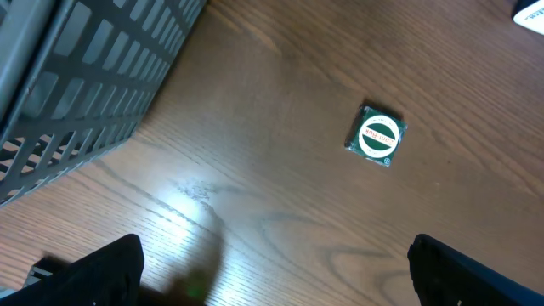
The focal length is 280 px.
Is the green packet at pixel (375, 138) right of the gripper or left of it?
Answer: right
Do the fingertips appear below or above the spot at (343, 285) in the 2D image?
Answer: above
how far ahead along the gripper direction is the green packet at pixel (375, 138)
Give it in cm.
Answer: 26.3 centimeters
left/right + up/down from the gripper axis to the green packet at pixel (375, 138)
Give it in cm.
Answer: 13.3 centimeters to the right, then 7.0 centimeters down
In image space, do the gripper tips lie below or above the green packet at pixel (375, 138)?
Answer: below
